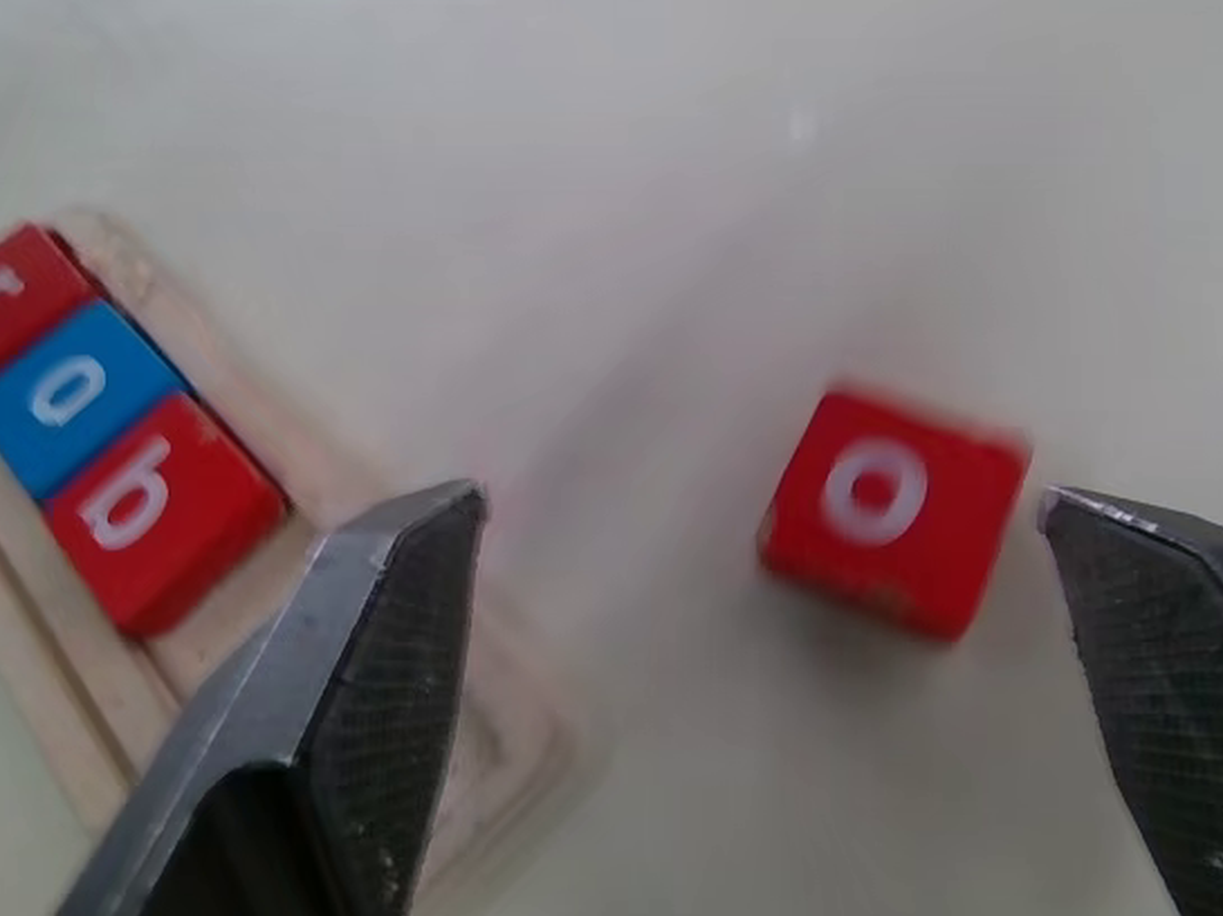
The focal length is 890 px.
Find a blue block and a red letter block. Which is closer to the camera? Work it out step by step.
Blue block: pixel (93, 378), depth: about 16.6 cm
Red letter block: pixel (889, 508), depth: about 12.2 cm
Comparison: 12.2 < 16.6
Closer: red letter block
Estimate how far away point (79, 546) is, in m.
0.147
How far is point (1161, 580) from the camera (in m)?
0.078
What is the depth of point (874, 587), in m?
0.119
